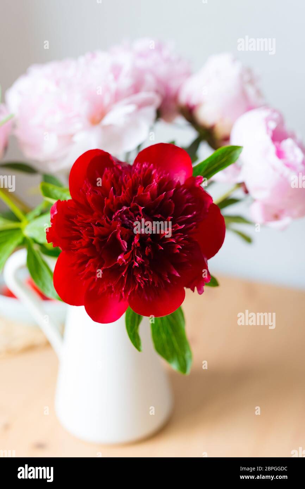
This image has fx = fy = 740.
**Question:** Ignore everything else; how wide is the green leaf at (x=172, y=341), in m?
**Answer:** 0.026 metres wide.

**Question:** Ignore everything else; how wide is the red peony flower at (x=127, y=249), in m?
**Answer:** 0.124 metres wide.

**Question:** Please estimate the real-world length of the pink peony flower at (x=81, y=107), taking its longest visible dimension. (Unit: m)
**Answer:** Best guess, 0.121 metres.

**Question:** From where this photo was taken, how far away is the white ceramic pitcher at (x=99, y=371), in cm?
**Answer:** It's 65.5 centimetres away.

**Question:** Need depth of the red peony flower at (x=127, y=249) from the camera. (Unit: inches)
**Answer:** The red peony flower at (x=127, y=249) sits about 19.3 inches away.

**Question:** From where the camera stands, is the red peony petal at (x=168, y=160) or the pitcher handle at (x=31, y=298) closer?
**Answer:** That's the red peony petal.

